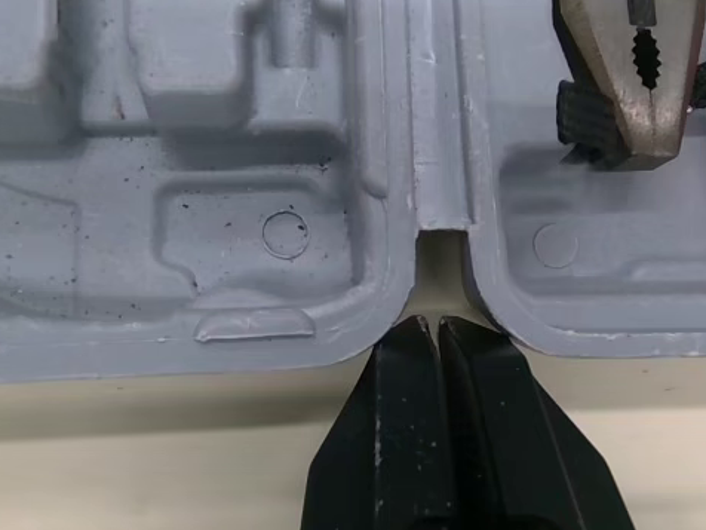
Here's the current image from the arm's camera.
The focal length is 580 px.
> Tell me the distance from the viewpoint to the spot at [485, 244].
About 82 mm.
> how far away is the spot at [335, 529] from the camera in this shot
58 mm or so.
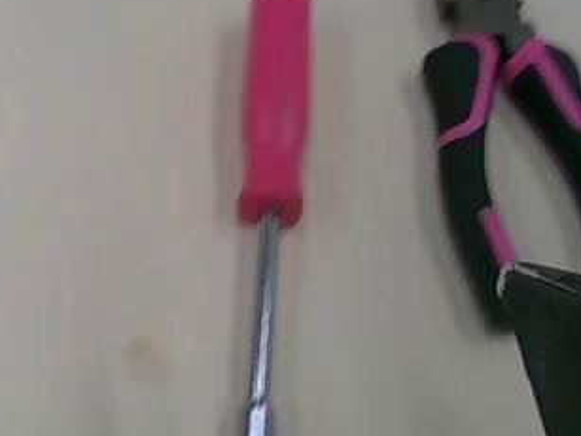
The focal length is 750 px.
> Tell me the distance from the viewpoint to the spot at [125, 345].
About 189 mm.
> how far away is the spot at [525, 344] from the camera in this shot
102 mm or so.
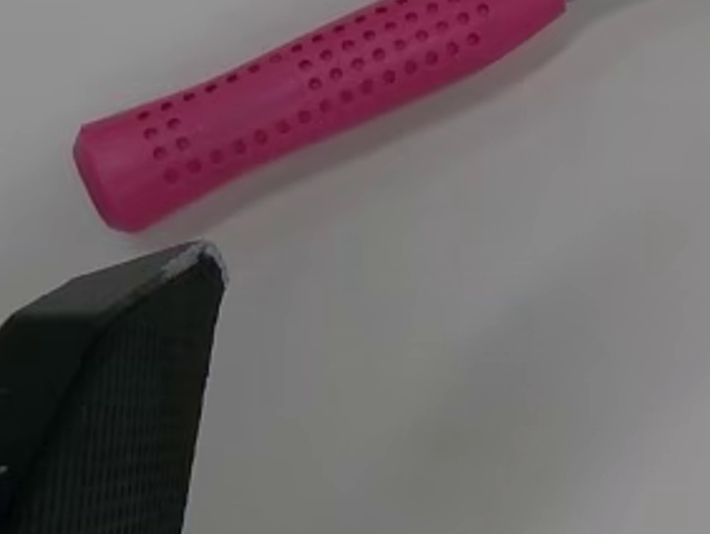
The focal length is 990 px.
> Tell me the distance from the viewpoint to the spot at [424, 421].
About 191 mm.
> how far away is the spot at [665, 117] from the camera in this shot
201 mm or so.
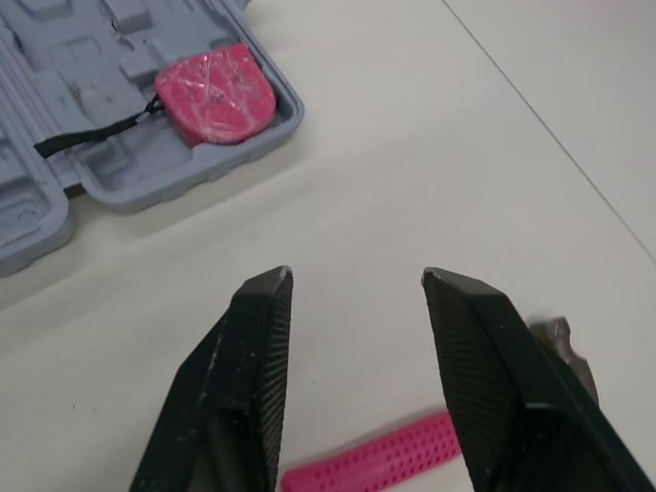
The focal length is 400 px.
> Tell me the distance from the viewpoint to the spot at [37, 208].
About 173 mm.
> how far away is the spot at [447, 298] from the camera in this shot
85 mm or so.
